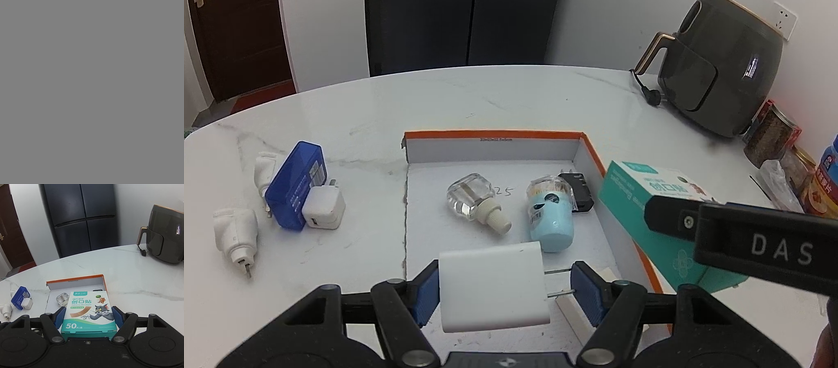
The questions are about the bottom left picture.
What's the depth of the white marble table at (x=137, y=274) in this frame (centimeters)?
Answer:
44
How far is point (x=89, y=268) from me, looking through this camera (centimeters)?
Answer:
51
Quick one: depth of the teal adhesive bandage box at (x=88, y=310) (centimeters)?
Answer:
13
Camera distance of point (x=9, y=275) (centimeters)?
Answer:
188
From the camera's point of view, which is nearer: point (x=38, y=324) or point (x=149, y=306)?
Answer:
point (x=38, y=324)
Estimate the camera's range to point (x=13, y=297). [centimeters]
Answer:
34
Checking: how far is point (x=80, y=267) from my camera right now (centimeters)?
Answer:
52
From where this photo was taken, how far away is point (x=132, y=305) (centimeters)?
Answer:
33
